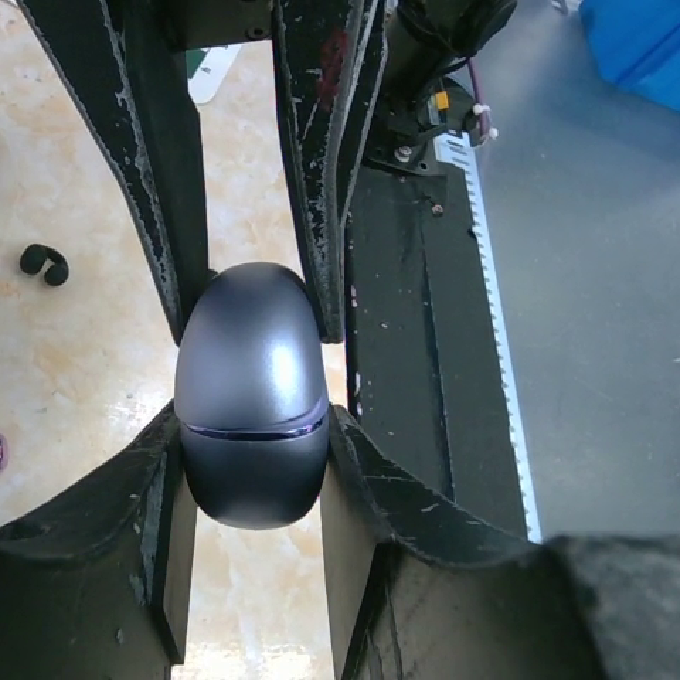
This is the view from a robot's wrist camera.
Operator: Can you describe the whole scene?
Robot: Two pairs of worn black gripper jaws, one from the top and one from the bottom, meet at a smooth grey oval object. Beneath them is a cream marbled surface with a small black curved item on the left. On the right are a black rail with a pale toothed strip, a grey floor and part of something bright blue.
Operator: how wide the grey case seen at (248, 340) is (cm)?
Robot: 2.8 centimeters.
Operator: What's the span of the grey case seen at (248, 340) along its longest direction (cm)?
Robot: 5.1 centimeters.
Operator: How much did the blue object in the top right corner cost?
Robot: The photo can't tell me what it cost.
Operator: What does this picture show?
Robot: Black gripper jaws are touching a smooth, rounded grey object with a shiny band around it, above a cream marbled surface.
